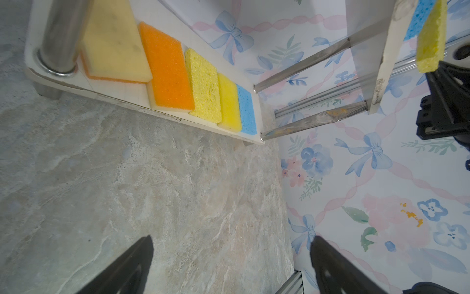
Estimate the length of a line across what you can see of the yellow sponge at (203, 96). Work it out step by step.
Real size ≈ 12.4 cm
Endpoints: (200, 56), (206, 120)
Apparent size = √((206 − 200)² + (120 − 56)²) = 64 px
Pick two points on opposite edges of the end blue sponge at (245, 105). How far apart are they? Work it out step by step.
Real size ≈ 12.3 cm
Endpoints: (244, 89), (249, 134)
Apparent size = √((249 − 244)² + (134 − 89)²) = 45 px
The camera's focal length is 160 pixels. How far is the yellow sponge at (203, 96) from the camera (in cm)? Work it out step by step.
Distance = focal length × real size / apparent size = 160 × 12.4 / 64 = 31.0 cm
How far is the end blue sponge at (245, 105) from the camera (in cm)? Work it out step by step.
Distance = focal length × real size / apparent size = 160 × 12.3 / 45 = 43.7 cm
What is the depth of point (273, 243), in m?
0.581
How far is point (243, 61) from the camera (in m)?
0.611
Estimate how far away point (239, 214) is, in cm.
46.3
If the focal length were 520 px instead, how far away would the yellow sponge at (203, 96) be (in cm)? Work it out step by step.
Distance = focal length × real size / apparent size = 520 × 12.4 / 64 = 100.8 cm
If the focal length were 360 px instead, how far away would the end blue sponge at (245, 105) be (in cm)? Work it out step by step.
Distance = focal length × real size / apparent size = 360 × 12.3 / 45 = 98.4 cm
